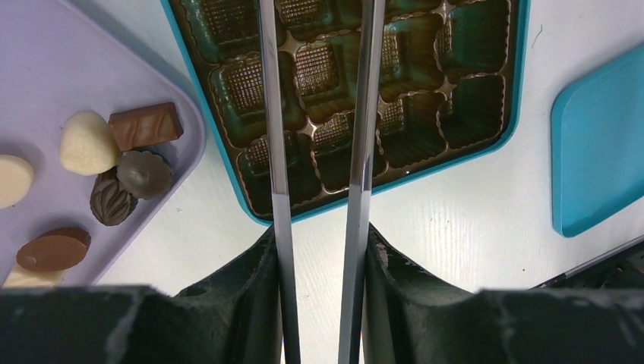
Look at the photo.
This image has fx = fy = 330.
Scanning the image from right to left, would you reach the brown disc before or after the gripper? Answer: after
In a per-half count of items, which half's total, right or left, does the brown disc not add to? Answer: right
